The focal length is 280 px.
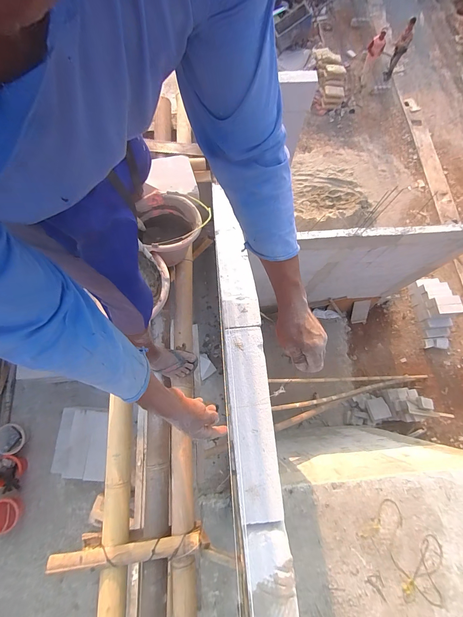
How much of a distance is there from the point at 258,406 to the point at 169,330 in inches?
21.35

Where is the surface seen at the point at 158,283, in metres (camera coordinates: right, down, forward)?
(-0.258, -0.087, 0.996)

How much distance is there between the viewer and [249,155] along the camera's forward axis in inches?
13.47

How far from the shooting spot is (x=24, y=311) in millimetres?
272

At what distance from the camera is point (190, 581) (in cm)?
86.4

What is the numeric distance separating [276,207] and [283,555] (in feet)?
2.338

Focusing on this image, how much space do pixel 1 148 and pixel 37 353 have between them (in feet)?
0.702

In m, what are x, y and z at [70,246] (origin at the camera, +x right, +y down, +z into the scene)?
(-0.276, -0.107, 0.482)

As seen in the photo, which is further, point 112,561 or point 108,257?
point 112,561

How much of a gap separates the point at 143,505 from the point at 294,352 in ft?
4.653

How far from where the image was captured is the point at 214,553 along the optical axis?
1.382m

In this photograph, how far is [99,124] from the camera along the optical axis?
261mm

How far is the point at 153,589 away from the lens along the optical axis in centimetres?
84.7

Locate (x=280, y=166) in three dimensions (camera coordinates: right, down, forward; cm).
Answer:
(6.2, -17.9, 35.3)

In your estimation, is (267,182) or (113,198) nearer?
(267,182)

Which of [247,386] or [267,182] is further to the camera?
[247,386]

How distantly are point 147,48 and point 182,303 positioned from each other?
0.926 metres

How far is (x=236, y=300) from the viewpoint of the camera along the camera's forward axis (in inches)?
29.85

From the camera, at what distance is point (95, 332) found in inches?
14.09

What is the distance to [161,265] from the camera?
0.949 metres

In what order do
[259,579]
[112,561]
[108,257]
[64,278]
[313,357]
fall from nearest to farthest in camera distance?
1. [64,278]
2. [313,357]
3. [108,257]
4. [259,579]
5. [112,561]

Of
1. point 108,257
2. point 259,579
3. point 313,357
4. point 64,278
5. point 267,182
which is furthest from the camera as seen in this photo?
point 259,579

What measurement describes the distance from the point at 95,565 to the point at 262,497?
25.02 inches
